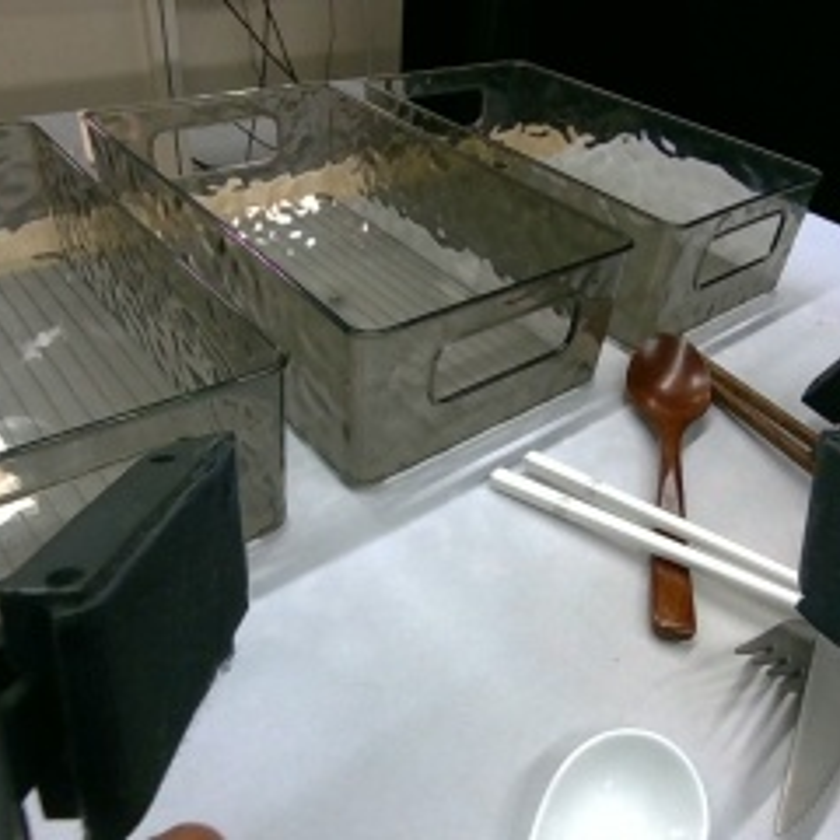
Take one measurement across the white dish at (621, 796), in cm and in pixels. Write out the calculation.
True size ≈ 4.1 cm
Edges: (551, 784), (701, 784)
Size in pixels = 701 - 551 = 150 px
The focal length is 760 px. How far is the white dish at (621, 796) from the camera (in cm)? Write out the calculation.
Distance from the camera = focal length · true size / size in pixels = 760 · 4.1 / 150 = 20.8 cm
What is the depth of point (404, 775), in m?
0.222
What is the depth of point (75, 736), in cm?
6.3
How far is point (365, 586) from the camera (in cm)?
27.4
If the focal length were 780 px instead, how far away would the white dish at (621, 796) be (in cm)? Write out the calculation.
Distance from the camera = focal length · true size / size in pixels = 780 · 4.1 / 150 = 21.3 cm
